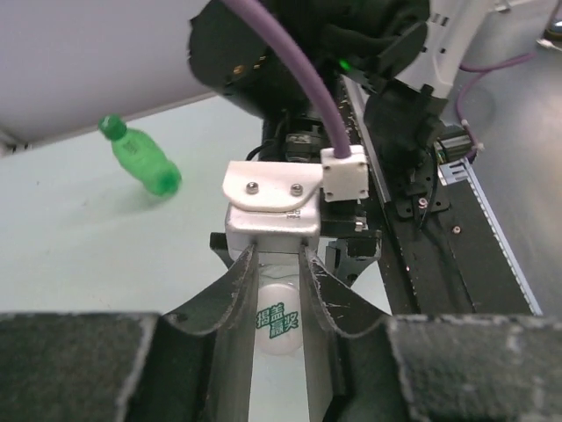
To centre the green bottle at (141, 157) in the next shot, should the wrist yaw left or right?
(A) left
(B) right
A

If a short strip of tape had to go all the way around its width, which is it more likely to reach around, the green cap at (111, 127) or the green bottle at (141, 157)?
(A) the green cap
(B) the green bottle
A

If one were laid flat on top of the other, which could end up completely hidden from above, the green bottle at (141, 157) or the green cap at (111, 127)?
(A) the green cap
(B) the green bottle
A

